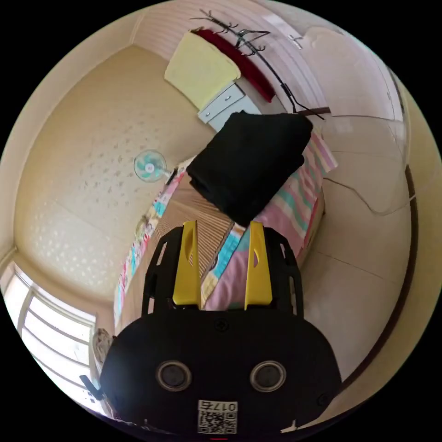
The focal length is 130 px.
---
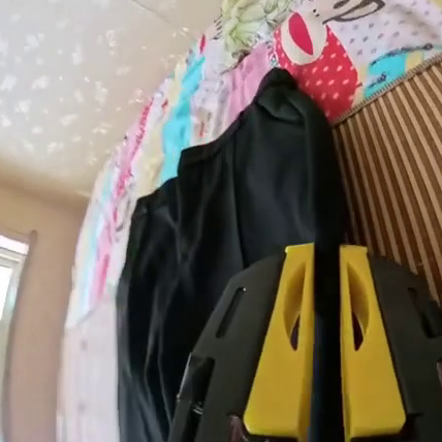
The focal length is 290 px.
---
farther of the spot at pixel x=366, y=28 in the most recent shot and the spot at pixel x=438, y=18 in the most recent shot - the spot at pixel x=366, y=28 in the most recent shot
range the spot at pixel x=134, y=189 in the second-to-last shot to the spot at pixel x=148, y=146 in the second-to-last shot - 1.6 feet
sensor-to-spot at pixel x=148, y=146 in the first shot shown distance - 3.6 feet
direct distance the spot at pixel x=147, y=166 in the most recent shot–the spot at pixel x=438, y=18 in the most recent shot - 1.8 feet
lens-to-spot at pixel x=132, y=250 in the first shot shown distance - 4.1 feet
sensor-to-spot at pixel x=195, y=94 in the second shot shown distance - 1.8 feet
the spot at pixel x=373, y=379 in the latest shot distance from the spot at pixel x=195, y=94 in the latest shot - 1.9 feet
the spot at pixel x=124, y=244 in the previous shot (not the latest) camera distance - 4.4 feet
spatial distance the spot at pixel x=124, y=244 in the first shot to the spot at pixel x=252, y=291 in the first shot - 5.8 feet
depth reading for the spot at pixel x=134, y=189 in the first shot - 4.0 feet
